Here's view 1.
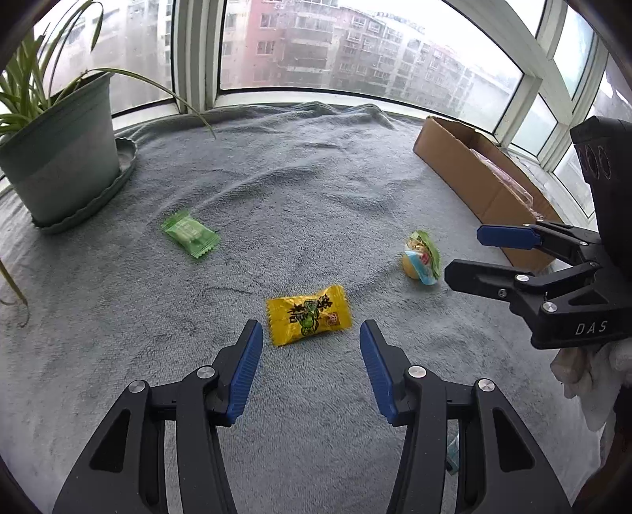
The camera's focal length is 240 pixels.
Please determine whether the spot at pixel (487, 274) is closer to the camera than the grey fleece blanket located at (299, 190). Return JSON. {"estimate": true}
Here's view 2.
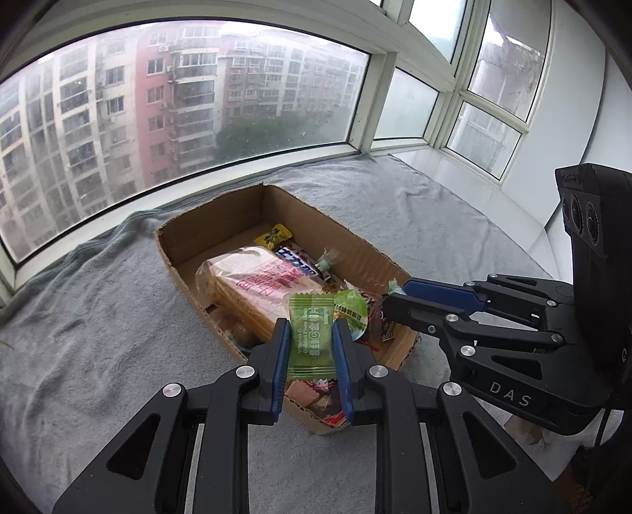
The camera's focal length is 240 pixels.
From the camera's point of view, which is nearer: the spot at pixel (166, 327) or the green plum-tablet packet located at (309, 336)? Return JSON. {"estimate": "green plum-tablet packet located at (309, 336)"}
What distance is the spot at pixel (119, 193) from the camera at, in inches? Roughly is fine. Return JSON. {"estimate_in": 11}
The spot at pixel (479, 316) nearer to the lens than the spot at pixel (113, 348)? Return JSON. {"estimate": false}
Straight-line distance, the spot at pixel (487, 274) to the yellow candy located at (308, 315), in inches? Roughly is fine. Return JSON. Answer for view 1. {"estimate_in": 4}
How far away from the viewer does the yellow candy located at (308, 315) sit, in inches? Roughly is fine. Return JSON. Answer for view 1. {"estimate_in": 5}
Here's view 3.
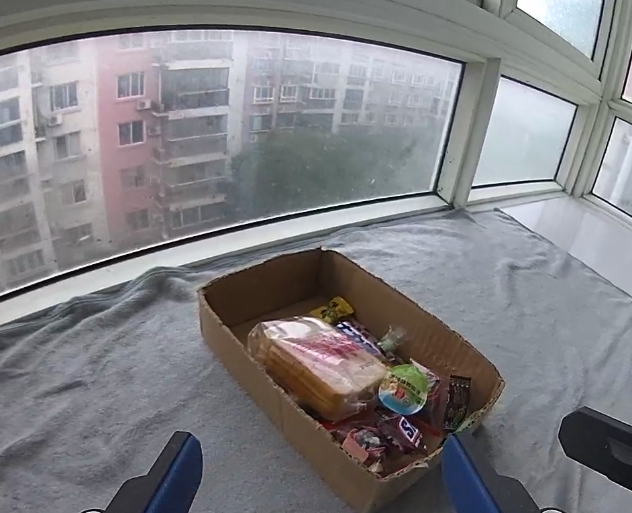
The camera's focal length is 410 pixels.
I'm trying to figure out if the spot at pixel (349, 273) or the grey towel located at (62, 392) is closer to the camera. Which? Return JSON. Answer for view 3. {"estimate": "grey towel located at (62, 392)"}
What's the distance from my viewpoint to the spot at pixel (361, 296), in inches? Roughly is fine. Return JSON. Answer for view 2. {"estimate_in": 8}
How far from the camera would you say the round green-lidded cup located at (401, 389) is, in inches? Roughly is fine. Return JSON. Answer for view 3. {"estimate_in": 12}
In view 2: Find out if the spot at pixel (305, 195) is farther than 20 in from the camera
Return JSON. {"estimate": false}
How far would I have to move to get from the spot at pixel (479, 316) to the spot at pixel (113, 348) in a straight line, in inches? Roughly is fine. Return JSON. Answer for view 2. {"estimate_in": 18}
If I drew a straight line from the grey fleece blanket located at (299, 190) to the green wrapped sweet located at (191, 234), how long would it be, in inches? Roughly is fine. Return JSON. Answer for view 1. {"estimate_in": 4}
